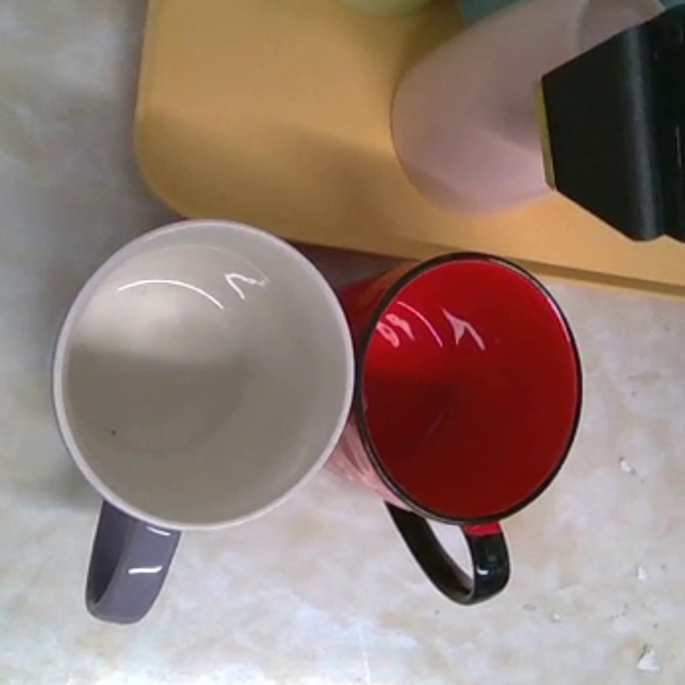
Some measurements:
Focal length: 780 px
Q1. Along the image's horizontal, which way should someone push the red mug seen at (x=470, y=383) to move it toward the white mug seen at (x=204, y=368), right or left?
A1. left

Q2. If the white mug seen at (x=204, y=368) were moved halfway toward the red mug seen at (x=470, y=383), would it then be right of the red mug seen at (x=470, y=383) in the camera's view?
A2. no

